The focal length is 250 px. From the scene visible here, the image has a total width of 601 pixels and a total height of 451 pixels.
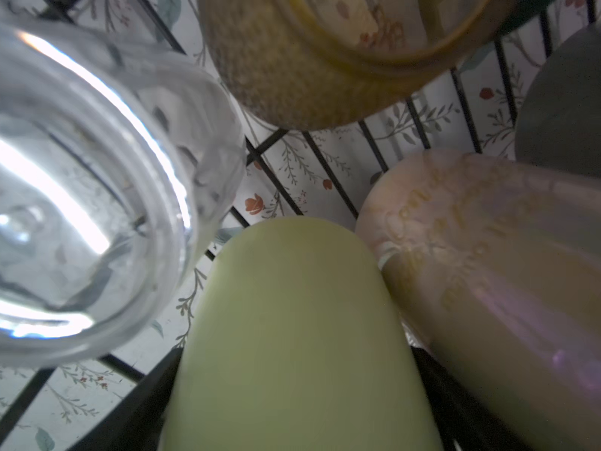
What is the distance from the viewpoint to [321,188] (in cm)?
15.9

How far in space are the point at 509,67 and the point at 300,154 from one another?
140 mm

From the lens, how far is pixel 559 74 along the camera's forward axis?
0.411 ft

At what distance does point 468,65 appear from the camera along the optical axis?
0.493 feet

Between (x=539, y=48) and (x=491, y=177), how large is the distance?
13.6cm

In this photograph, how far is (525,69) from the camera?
0.158 meters

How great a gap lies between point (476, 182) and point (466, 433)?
7.3cm

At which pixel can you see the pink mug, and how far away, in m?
(507, 254), 0.070 m

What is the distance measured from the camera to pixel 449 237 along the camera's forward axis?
3.40 inches

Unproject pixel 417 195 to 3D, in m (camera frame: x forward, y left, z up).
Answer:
(0.107, -0.050, 0.012)

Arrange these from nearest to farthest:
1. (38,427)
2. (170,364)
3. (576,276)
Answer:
(576,276)
(170,364)
(38,427)

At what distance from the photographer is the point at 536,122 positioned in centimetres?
13.5

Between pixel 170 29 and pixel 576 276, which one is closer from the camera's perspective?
pixel 576 276

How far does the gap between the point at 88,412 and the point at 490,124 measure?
0.341 m

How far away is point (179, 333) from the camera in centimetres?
17.7

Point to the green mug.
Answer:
[293,297]

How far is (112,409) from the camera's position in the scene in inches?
2.56

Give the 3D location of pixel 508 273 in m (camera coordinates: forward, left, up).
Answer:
(0.068, -0.056, -0.012)

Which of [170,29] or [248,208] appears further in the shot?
[248,208]
